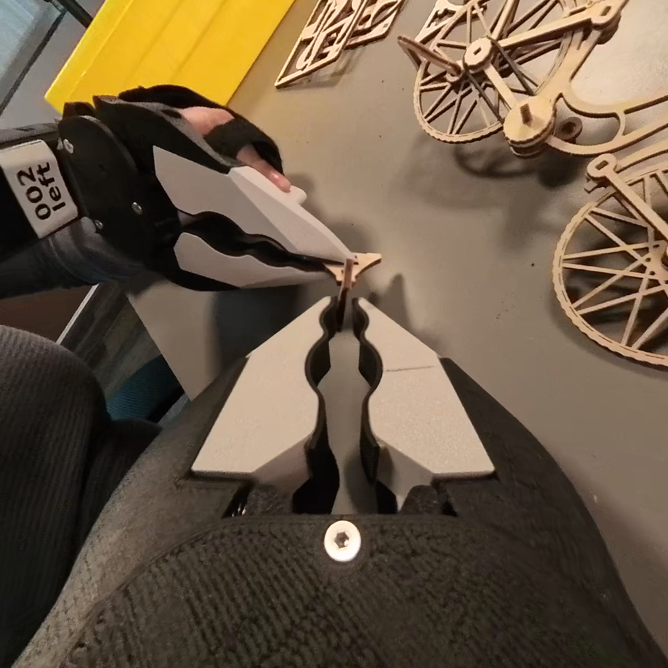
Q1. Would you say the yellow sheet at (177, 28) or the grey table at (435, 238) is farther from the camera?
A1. the yellow sheet

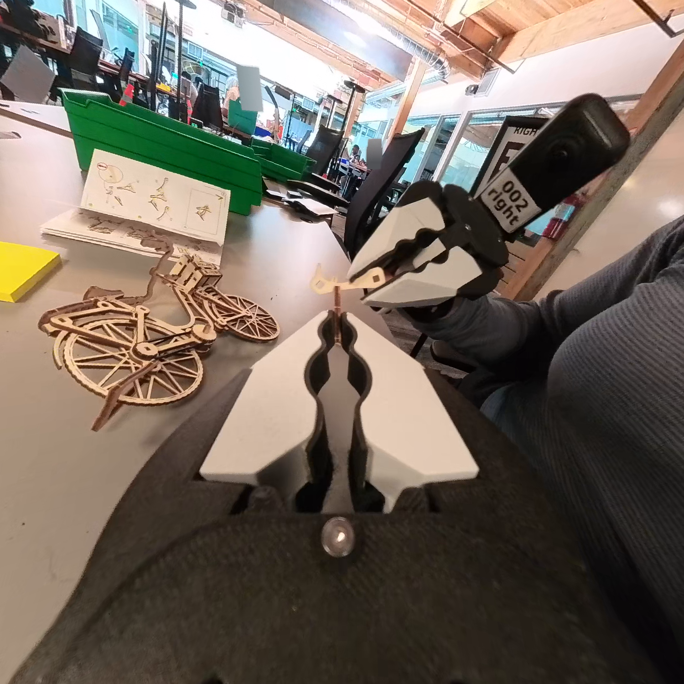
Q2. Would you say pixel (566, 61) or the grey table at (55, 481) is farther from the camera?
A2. pixel (566, 61)

